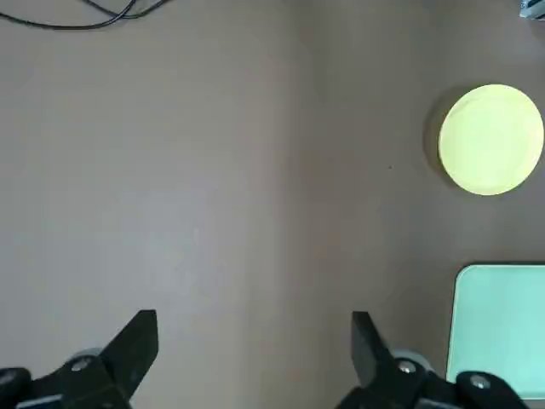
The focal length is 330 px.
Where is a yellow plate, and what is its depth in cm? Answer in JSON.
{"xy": [490, 136], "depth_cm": 57.2}
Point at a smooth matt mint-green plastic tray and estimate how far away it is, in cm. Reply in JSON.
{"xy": [498, 317], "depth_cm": 61.9}
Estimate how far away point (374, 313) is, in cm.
60.3
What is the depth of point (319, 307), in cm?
59.5
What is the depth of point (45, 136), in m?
0.531
